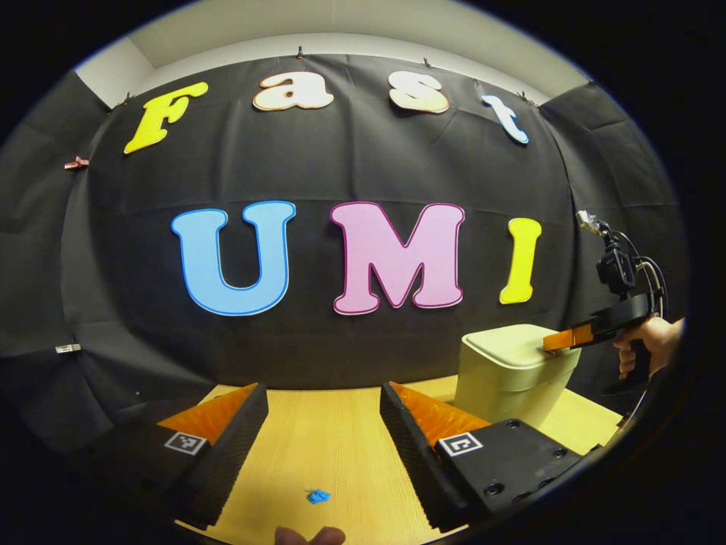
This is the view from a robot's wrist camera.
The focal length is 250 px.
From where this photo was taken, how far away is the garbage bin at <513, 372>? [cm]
~27.5 cm.
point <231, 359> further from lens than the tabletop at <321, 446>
Yep.
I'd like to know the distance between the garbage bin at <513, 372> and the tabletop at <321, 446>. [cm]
~43.0 cm.
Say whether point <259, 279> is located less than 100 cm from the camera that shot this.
Yep.
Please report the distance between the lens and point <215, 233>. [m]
~0.502 m.
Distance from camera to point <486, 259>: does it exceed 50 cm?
Yep.
